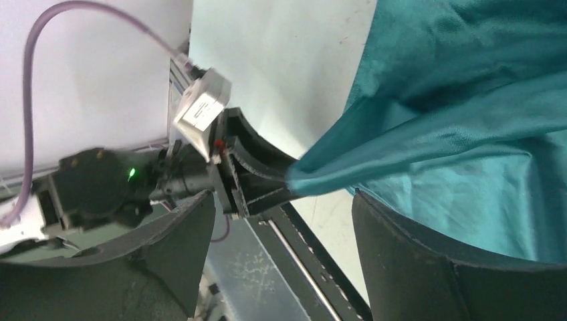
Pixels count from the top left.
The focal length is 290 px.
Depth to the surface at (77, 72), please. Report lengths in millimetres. 578 mm
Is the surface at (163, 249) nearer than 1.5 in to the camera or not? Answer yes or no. no
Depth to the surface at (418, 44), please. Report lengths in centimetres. 24.1 cm
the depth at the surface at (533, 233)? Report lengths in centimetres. 21.3 cm
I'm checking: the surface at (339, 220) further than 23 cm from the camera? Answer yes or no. yes
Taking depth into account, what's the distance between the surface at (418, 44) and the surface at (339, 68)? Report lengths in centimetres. 9.1 cm
